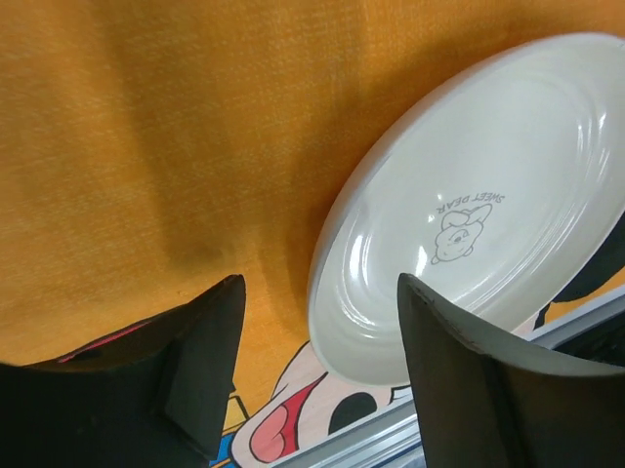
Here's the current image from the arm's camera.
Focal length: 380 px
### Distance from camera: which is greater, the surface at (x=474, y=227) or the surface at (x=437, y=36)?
surface at (x=474, y=227)

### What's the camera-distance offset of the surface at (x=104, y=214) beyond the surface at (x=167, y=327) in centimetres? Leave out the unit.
3.0

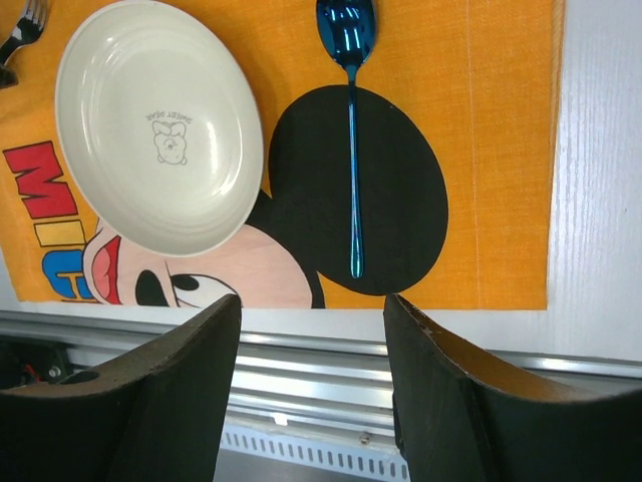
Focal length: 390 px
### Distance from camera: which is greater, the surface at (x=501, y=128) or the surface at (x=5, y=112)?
surface at (x=5, y=112)

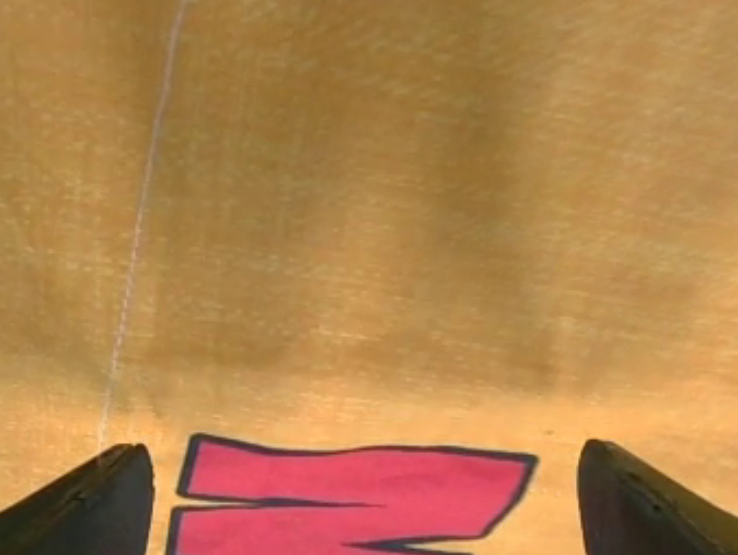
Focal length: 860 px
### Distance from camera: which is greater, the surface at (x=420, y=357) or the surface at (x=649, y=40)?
surface at (x=420, y=357)

